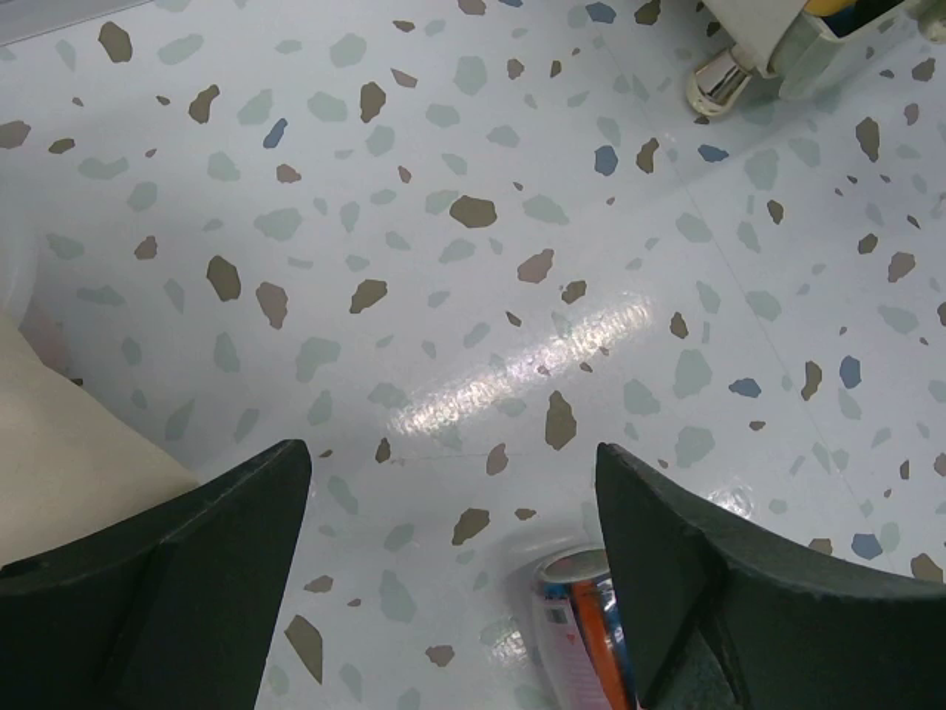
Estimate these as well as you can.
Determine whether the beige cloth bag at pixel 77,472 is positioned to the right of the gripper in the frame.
Nope.
